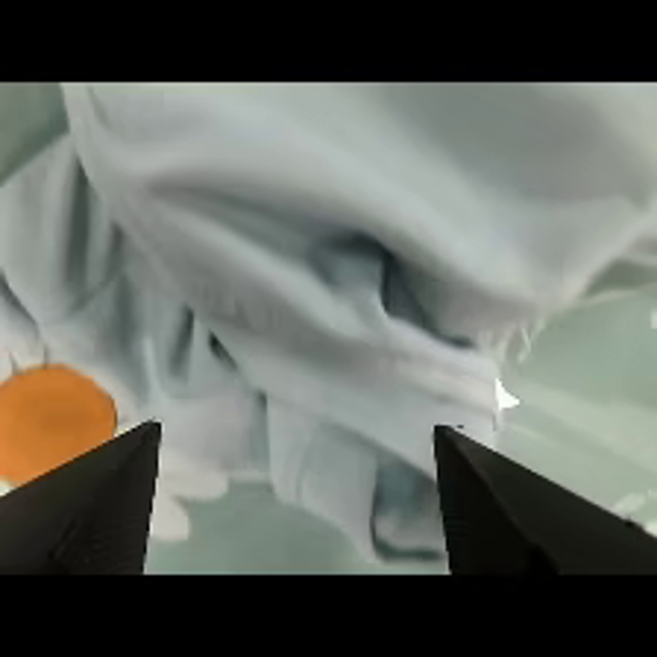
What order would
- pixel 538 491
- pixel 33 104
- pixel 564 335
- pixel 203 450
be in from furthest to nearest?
pixel 564 335 → pixel 203 450 → pixel 33 104 → pixel 538 491

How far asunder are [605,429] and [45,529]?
297mm

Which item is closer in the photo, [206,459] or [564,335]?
[206,459]

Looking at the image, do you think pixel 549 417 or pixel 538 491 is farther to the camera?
pixel 549 417

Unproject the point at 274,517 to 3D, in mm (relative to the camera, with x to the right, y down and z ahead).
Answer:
(-11, 63, 248)

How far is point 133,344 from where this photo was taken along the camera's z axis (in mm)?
201

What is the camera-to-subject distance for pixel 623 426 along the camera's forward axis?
33.1cm

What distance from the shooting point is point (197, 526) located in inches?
9.19

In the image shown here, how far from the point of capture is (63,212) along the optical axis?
0.180 meters

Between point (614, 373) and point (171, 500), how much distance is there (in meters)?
0.205

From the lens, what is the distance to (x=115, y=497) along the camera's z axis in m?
0.100

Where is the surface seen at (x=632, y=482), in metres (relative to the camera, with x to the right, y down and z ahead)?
(0.162, 0.071, 0.351)

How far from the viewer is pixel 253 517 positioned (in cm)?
24.3

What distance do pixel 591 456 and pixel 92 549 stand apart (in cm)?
28.7

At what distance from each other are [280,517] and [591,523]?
0.571 feet

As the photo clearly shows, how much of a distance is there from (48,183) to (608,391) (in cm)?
25.2

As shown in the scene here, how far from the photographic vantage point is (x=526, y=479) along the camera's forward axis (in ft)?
0.321

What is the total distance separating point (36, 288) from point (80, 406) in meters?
0.036

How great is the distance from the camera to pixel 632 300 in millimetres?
302

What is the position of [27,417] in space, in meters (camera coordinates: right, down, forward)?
(-0.076, 0.021, 0.193)

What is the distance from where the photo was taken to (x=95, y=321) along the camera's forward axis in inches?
7.59

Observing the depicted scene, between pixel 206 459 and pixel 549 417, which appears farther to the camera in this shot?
pixel 549 417

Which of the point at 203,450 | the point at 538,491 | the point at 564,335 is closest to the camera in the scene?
the point at 538,491
